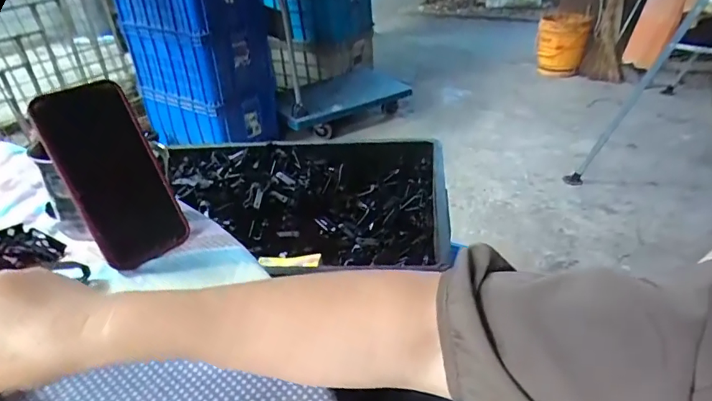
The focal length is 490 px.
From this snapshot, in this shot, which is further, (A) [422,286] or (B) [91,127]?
(B) [91,127]

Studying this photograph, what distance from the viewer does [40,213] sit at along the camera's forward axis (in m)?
0.518

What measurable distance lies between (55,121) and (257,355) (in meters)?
0.272

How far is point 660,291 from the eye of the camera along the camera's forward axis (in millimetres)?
230

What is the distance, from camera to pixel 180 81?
2375mm

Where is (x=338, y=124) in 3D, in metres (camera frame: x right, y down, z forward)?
(-0.092, -0.408, 2.611)

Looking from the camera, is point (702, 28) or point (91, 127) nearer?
point (91, 127)

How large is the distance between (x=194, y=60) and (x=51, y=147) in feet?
6.422

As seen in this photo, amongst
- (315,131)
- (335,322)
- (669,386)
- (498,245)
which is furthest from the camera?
(315,131)

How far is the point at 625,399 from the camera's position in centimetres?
23.2

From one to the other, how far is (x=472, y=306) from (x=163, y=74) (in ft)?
8.223

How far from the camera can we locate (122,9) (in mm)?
2406

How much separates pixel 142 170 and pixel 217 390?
222 millimetres

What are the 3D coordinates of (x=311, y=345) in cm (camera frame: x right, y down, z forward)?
(-2.8, 9.0, 30.5)

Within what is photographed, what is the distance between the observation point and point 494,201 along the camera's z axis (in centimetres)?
201.7

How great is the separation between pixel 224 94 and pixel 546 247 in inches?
65.05

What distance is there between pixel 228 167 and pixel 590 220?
4.946ft

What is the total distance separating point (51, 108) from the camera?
407 mm

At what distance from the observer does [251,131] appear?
2678 millimetres

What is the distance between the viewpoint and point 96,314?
28.8 centimetres

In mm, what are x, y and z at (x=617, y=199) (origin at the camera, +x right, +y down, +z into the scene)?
(1076, -4, 2011)

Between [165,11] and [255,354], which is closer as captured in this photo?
[255,354]

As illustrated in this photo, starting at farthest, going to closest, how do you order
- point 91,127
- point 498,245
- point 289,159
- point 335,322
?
point 498,245
point 289,159
point 91,127
point 335,322
